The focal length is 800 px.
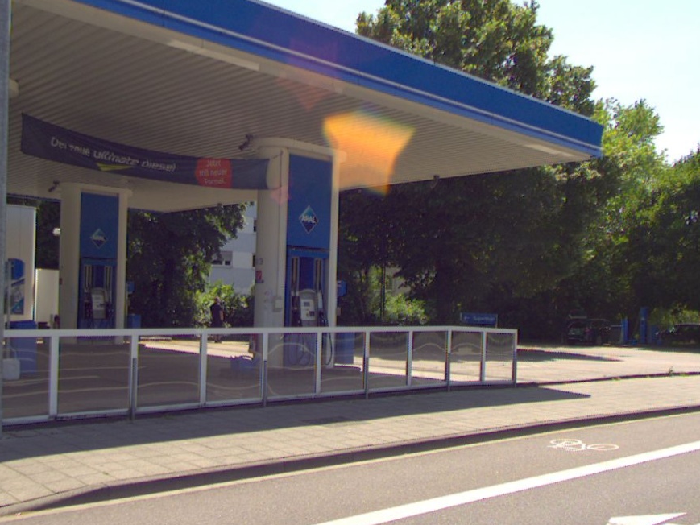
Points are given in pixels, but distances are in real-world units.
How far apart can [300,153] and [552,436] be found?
27.5 ft

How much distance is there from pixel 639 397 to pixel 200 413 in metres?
8.98

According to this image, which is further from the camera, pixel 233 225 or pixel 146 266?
pixel 233 225

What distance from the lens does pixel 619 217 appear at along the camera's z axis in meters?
57.2

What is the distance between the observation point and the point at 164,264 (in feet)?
126

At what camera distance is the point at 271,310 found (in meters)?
16.2

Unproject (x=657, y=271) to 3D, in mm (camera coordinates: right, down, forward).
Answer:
(16573, 561, 46415)

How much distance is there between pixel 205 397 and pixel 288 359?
15.5 ft

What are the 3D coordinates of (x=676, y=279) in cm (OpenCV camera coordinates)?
(1742, 100, 4617)

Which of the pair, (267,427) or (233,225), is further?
(233,225)

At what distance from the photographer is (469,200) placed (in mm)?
31777

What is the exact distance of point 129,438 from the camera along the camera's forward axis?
824 cm

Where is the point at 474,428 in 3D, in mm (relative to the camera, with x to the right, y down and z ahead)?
(1550, 2043, 10385)

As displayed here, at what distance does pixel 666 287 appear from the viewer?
155 feet

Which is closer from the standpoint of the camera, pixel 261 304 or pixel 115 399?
pixel 115 399

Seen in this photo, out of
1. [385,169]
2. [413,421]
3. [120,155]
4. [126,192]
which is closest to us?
[413,421]

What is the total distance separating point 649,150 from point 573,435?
46478 millimetres

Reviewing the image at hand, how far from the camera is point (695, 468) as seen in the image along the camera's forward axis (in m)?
8.67

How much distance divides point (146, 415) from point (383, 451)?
2.97 metres

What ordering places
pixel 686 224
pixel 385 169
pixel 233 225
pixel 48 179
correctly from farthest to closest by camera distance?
pixel 686 224 → pixel 233 225 → pixel 48 179 → pixel 385 169

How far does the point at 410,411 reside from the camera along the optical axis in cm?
1141

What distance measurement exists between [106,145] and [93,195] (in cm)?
996

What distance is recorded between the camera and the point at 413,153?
18096 mm
